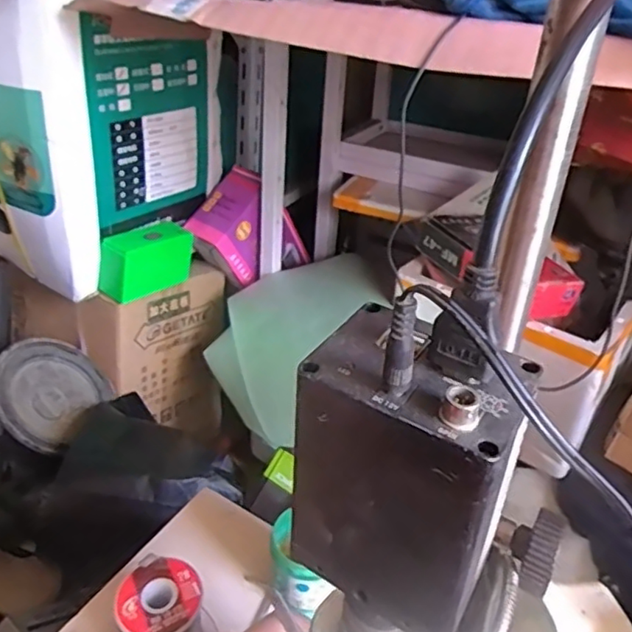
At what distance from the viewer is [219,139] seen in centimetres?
104.2

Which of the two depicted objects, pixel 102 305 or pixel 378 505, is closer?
pixel 378 505

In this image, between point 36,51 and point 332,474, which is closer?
point 332,474

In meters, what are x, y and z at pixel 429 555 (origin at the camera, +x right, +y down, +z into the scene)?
(0.035, 0.074, 0.193)

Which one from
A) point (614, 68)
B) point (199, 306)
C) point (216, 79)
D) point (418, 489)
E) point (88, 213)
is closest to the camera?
point (418, 489)

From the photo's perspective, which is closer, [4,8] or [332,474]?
[332,474]

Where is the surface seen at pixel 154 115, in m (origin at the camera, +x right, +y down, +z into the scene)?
(-0.258, -0.319, 0.901)

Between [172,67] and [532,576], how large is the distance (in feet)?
2.75

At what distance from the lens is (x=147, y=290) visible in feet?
3.29

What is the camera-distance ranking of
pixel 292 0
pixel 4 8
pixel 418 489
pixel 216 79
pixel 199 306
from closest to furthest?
1. pixel 418 489
2. pixel 292 0
3. pixel 4 8
4. pixel 216 79
5. pixel 199 306

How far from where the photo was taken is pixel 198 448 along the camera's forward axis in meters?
0.90

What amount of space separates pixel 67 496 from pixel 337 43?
653 millimetres

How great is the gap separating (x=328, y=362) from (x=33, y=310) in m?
1.07

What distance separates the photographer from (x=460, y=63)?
21.51 inches

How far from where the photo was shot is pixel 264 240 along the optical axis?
1068mm

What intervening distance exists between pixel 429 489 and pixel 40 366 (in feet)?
3.01

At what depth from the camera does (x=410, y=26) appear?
1.812 ft

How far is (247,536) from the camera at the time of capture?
56.3 centimetres

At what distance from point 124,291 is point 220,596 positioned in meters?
0.55

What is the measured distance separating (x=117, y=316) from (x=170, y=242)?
5.97 inches

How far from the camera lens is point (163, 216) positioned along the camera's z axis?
1.02 m

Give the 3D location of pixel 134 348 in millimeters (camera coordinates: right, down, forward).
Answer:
(-315, 53, 1014)

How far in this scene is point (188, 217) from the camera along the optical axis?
107.1cm
